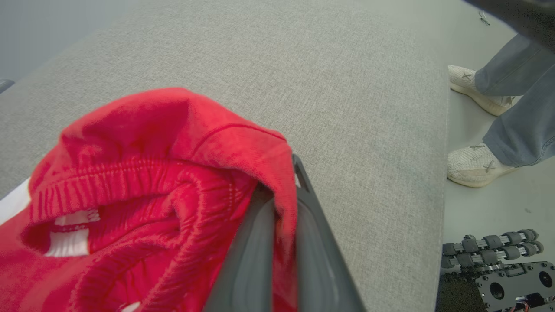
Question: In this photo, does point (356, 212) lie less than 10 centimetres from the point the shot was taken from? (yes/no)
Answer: no

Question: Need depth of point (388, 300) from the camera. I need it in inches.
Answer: 5 inches

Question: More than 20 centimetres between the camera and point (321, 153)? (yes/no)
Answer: no

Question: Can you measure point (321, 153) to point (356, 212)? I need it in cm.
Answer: 5 centimetres

